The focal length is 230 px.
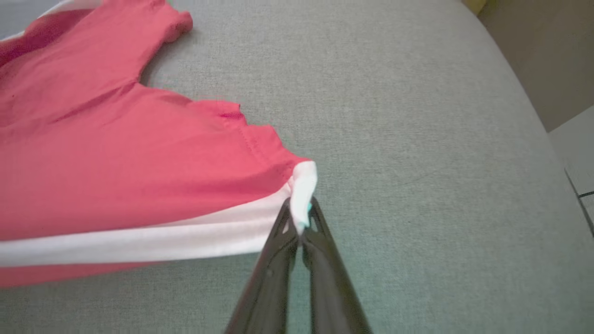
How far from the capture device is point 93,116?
184 millimetres

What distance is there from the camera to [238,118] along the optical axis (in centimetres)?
19.7

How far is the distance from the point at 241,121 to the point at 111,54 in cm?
15.0

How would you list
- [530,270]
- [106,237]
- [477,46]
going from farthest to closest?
[477,46], [530,270], [106,237]

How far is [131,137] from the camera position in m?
0.18

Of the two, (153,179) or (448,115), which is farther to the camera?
(448,115)

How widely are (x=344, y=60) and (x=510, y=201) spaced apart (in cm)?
20.2

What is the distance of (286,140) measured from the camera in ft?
0.64

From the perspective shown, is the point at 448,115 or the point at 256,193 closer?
the point at 256,193

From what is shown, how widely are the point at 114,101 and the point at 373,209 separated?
0.23 meters

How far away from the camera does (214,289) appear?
15.8cm

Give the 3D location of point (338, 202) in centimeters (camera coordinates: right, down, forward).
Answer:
(3.2, 1.2, 17.9)

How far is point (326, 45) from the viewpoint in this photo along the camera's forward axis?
0.793 feet

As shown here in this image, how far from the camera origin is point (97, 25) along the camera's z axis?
228 mm

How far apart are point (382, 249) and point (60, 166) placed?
0.821ft

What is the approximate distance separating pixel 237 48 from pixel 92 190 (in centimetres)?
18.1

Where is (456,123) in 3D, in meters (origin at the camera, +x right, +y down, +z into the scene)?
(0.154, -0.061, 0.219)

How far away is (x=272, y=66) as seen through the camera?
22.4 cm

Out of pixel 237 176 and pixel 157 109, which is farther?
pixel 157 109

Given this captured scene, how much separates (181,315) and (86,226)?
8.9 centimetres

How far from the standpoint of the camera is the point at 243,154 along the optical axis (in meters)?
0.17

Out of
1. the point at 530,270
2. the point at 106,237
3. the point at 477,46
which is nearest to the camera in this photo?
the point at 106,237

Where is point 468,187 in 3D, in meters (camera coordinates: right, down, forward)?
(0.147, 0.001, 0.195)
